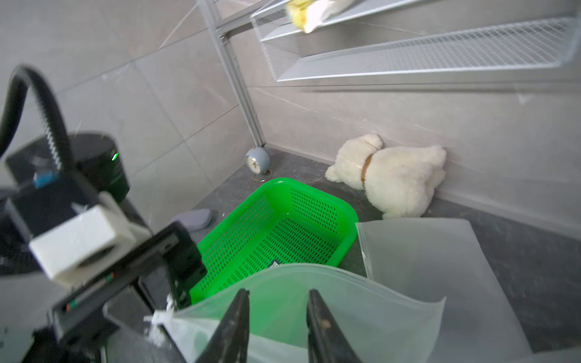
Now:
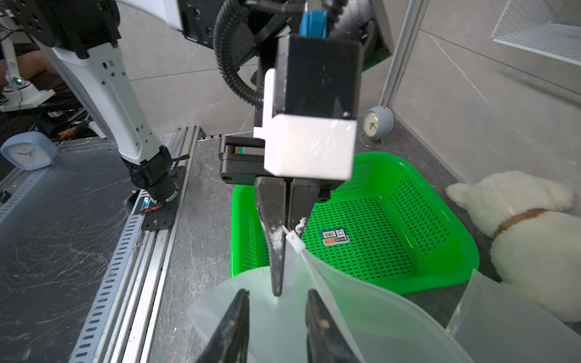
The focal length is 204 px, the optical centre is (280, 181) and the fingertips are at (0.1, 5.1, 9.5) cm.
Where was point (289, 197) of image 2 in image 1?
[144, 294]
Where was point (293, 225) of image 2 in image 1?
[163, 308]
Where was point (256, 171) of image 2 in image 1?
[97, 304]
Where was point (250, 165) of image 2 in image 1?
[88, 305]
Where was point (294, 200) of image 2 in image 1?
[150, 291]
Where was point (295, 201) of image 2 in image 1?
[151, 291]
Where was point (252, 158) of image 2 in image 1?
[88, 299]
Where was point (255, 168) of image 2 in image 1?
[95, 303]
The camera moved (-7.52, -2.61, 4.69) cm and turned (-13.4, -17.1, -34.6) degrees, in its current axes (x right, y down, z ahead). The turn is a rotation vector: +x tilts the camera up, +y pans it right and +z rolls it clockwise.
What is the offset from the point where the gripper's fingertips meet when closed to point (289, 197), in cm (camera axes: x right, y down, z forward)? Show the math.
Same point in image 1: (144, 294)
Lens distortion: small
Without the rotation = (144, 294) rotated by (13.4, 17.1, 34.6) degrees = (203, 168)
Disparity in x = 203 − 289 = -86 px
Pixels from centre = 203 − 280 = -77 px
Depth = (focal length × move right − pixels from centre × move ahead) / disparity = (204 × (-7.52) − (-77) × 4.69) / (-86) = (-1534.08 − (-361.13)) / (-86) = -1172.95 / (-86) = 13.6 cm
Right of the camera = (x − centre x) × depth / focal length = (289 − 280) × 13.6 / 204 = 0.6 cm
Down from the camera = (y − centre y) × depth / focal length = (197 − 181) × 13.6 / 204 = 1.1 cm
Offset = (right, down, depth) − fingertips = (0.6, 1.1, 13.6) − (0.1, 5.1, 9.5) = (0.5, -4.0, 4.1) cm
Would the fingertips close on that exact spot? no
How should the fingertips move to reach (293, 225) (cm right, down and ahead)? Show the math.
Same point in image 1: (163, 308)
Lens distortion: small
Without the rotation = (163, 308) rotated by (13.4, 17.1, 34.6) degrees = (209, 186)
Disparity in x = 209 − 293 = -84 px
Pixels from centre = 209 − 280 = -71 px
Depth = (focal length × move right − pixels from centre × move ahead) / disparity = (204 × (-7.52) − (-71) × 4.69) / (-84) = (-1534.08 − (-332.99)) / (-84) = -1201.09 / (-84) = 14.3 cm
Right of the camera ≈ 0.9 cm
Down from the camera ≈ 2.9 cm
Offset = (right, down, depth) − fingertips = (0.9, 2.9, 14.3) − (0.1, 5.1, 9.5) = (0.8, -2.2, 4.8) cm
Would the fingertips close on that exact spot? no
